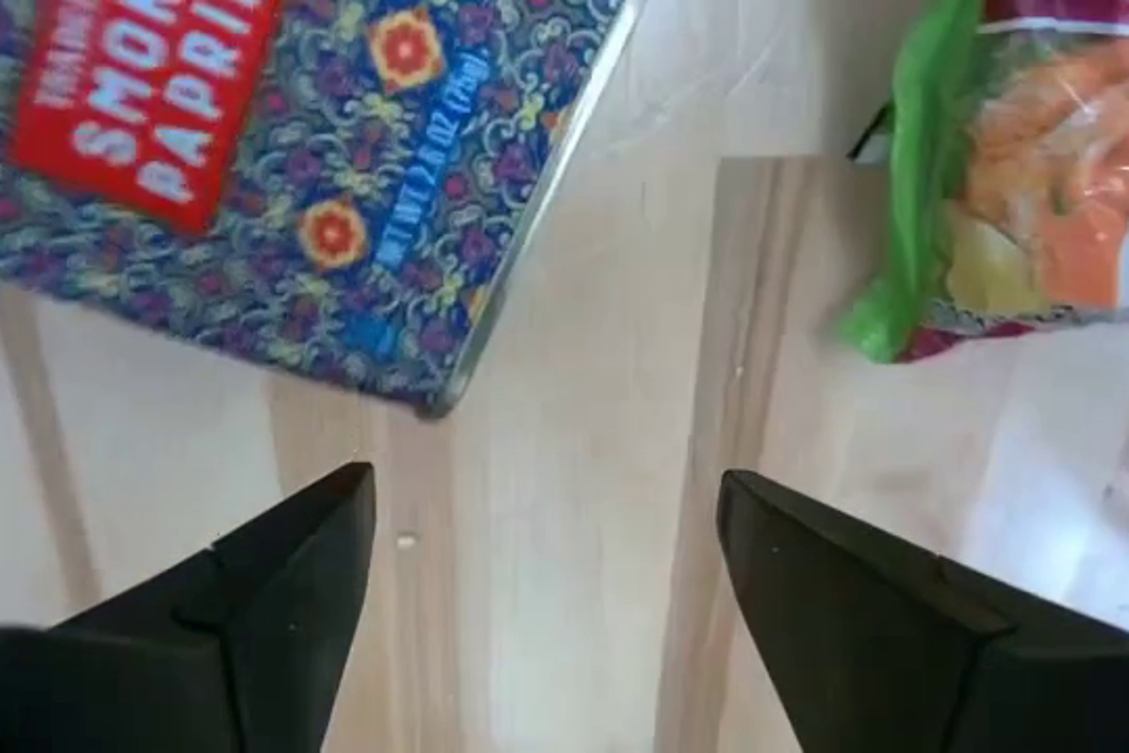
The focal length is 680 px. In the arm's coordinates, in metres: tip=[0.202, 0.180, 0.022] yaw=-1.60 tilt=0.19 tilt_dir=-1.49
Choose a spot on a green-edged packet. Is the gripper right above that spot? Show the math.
Green-edged packet: at (1031, 168)
Going straight down, the gripper lands at: (506, 411)
Offset right in the picture ≈ 0.084 m
Offset up in the picture ≈ 0.049 m
Picture right, in the arm's axes = (cos(yaw), sin(yaw)) = (cos(-1.60), sin(-1.60)) = (-0.029, -1.000)
Picture up, in the arm's axes = (-sin(yaw), cos(yaw)) = (1.000, -0.029)
Move = offset right × picture right + offset up × picture up = 0.084 × (-0.029, -1.000) + 0.049 × (1.000, -0.029) = (0.047, -0.085) m
New position = tip + move = (0.202, 0.180) + (0.047, -0.085) = (0.249, 0.095) m
Distance to move = √(0.047² + (-0.085)²) = 0.097 m
Lined up (within 0.02 m)? 0.097 ≥ 0.02, so no
